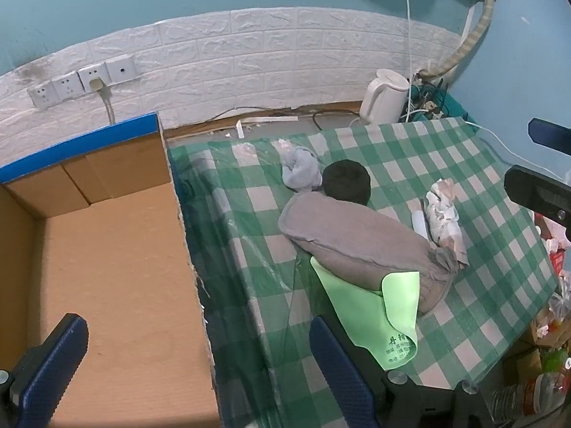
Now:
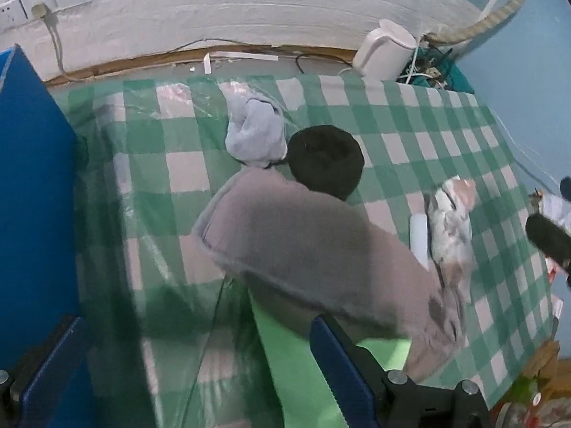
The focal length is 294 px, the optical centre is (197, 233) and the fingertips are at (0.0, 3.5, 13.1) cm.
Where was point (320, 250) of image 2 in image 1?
[355, 231]
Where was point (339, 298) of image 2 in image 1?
[370, 254]
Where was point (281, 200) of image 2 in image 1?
[326, 206]
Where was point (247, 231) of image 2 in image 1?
[311, 222]
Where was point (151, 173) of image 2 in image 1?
[240, 200]
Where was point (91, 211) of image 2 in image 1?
[203, 226]
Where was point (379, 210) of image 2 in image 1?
[387, 212]
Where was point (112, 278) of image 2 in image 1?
[223, 265]
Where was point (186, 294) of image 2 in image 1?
[274, 269]
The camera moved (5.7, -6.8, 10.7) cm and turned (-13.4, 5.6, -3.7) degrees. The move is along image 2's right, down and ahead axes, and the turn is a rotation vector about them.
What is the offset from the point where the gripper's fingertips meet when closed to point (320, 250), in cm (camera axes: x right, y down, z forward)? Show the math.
Same point in image 1: (355, 231)
Lens distortion: large, but it mostly cancels out here
With the camera's turn undone = (355, 231) rotated by (13.4, -5.6, 3.7) degrees = (325, 172)
Disparity in y = 172 − 250 = -78 px
Pixels from centre = 172 − 233 = -61 px
Depth = (focal length × move down − pixels from centre × move ahead) ÷ disparity = (294 × (-6.8) − (-61) × 10.7) ÷ (-78) = (-1999.2 − (-652.7)) ÷ (-78) = -1346.5 ÷ (-78) = 17.3 cm
Right of the camera ≈ 7.8 cm
Down from the camera ≈ 1.1 cm
Offset = (right, down, depth) − fingertips = (7.8, 1.1, 17.3) − (0.0, 3.5, 13.1) = (7.8, -2.4, 4.2) cm
Would the fingertips close on that exact spot? no
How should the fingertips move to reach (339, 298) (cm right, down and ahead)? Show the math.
Same point in image 1: (370, 254)
Lens distortion: large, but it mostly cancels out here
With the camera's turn undone = (370, 254) rotated by (13.4, -5.6, 3.7) degrees = (335, 195)
Disparity in y = 195 − 298 = -103 px
Pixels from centre = 195 − 233 = -38 px
Depth = (focal length × move down − pixels from centre × move ahead) ÷ disparity = (294 × (-6.8) − (-38) × 10.7) ÷ (-103) = (-1999.2 − (-406.6)) ÷ (-103) = -1592.6 ÷ (-103) = 15.5 cm
Right of the camera ≈ 8.4 cm
Down from the camera ≈ 3.8 cm
Offset = (right, down, depth) − fingertips = (8.4, 3.8, 15.5) − (0.0, 3.5, 13.1) = (8.4, 0.3, 2.4) cm
Would the fingertips close on that exact spot? no
